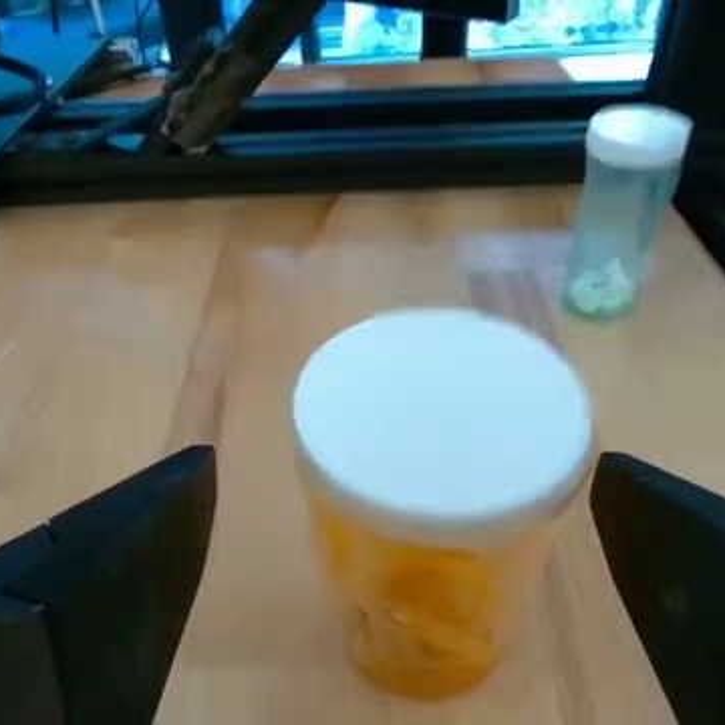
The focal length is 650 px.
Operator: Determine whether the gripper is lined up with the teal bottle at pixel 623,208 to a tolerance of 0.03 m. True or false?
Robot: False
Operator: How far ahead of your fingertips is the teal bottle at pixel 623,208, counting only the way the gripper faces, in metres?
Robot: 0.101 m
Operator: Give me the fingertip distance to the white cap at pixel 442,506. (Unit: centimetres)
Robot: 2.3 cm
